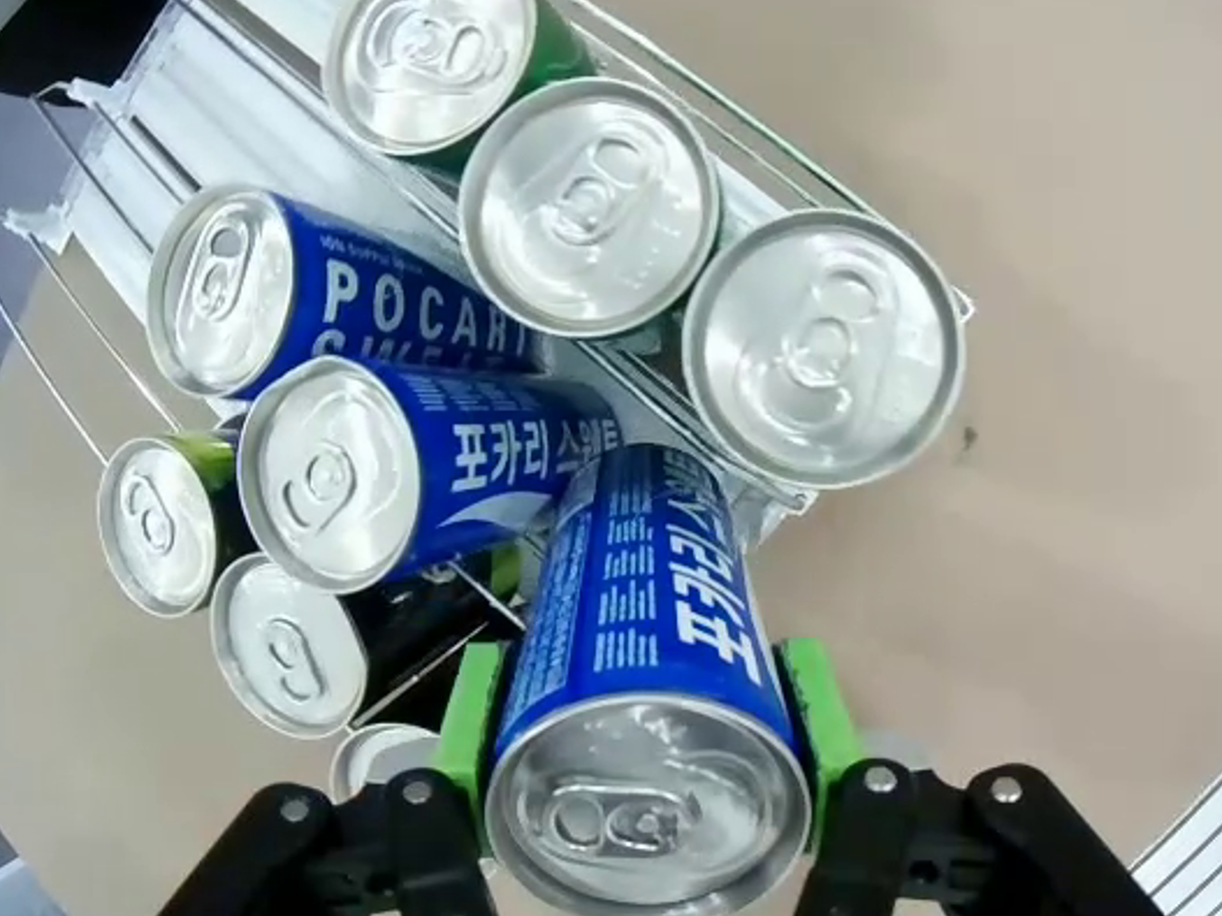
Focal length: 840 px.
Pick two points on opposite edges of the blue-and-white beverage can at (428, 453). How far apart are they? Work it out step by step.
Physical span ≈ 4.4 cm
Edge pixels: (417, 570), (437, 371)
Apparent span = √((437 - 417)² + (570 - 371)²) = 200 px
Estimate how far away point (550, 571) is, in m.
0.162
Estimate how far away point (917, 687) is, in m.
0.293
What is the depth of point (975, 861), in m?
0.093
